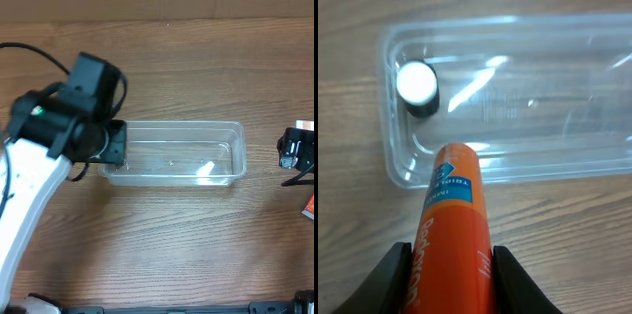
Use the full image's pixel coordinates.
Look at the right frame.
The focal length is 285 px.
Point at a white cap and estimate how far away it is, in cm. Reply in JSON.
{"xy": [417, 86], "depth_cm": 20.8}
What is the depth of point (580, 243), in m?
0.364
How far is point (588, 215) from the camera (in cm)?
35.9
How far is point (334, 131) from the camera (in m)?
0.317
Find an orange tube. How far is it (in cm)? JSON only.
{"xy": [449, 200], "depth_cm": 10.7}
